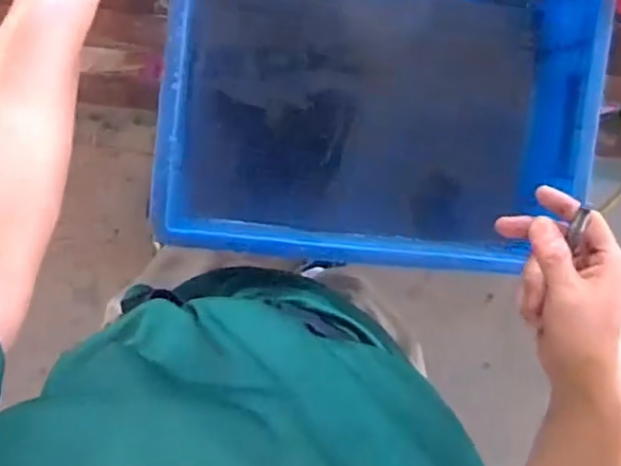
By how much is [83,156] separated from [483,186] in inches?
37.21

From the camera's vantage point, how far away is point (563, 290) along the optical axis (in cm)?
44.3

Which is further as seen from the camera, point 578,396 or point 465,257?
point 465,257

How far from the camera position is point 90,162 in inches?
52.66

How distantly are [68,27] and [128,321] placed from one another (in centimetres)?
23.3

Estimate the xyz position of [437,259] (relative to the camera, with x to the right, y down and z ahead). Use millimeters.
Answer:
(121, 25, 577)

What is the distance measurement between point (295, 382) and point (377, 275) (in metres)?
1.18

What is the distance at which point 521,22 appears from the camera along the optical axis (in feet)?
1.94

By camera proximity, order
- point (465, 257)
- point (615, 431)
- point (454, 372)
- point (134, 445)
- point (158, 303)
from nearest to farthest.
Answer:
point (134, 445)
point (615, 431)
point (158, 303)
point (465, 257)
point (454, 372)

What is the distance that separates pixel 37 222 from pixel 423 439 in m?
0.29

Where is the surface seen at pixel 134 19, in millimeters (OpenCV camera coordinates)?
(-191, -233, 662)

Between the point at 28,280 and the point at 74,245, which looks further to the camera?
the point at 74,245

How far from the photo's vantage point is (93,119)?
4.259ft

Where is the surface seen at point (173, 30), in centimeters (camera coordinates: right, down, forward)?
(-11.5, -17.0, 51.1)

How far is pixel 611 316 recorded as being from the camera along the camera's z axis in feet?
1.46

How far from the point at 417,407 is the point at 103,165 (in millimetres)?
1087

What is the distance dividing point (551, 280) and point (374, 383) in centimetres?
15.2

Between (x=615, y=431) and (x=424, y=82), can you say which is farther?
(x=424, y=82)

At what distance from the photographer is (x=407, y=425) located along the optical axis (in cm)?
40.9

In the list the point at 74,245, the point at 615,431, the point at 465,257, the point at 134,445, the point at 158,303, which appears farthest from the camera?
the point at 74,245

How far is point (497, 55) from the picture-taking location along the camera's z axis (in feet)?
2.00

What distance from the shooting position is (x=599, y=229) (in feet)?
1.51

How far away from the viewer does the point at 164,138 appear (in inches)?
20.90
